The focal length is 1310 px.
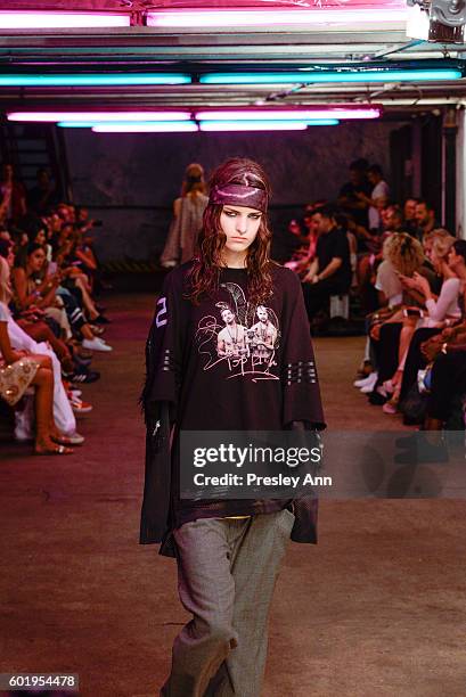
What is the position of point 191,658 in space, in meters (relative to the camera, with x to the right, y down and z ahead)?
(-0.11, 0.82, 3.45)

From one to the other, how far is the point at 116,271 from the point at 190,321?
18107 millimetres

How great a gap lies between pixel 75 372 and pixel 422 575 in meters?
6.52

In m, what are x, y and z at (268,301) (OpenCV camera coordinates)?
(0.10, -0.13, 3.58)

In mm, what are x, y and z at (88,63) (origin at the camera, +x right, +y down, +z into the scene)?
(-780, -1539, 7062)

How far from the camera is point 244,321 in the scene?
140 inches

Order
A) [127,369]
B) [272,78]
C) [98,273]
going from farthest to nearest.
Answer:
[98,273] → [127,369] → [272,78]

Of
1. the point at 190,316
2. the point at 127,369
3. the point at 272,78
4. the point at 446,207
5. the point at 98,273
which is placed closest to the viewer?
the point at 190,316

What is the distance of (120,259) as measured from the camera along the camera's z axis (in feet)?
72.3

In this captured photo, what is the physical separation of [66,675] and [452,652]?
1.40 metres

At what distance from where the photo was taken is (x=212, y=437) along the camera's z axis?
11.5 feet

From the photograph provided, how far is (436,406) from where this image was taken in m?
8.36

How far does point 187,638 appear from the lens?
346 centimetres

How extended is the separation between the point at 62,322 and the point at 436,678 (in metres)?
7.60

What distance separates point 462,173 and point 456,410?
615 centimetres

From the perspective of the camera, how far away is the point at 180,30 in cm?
569

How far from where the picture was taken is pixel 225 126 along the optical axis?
13.4m

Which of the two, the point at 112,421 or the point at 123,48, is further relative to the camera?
the point at 112,421

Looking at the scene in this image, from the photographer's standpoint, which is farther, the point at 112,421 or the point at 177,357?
the point at 112,421

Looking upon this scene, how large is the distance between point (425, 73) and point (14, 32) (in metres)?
2.55

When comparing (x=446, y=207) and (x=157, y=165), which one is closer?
(x=446, y=207)

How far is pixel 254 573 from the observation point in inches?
140

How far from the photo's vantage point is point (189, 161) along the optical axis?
21.7m
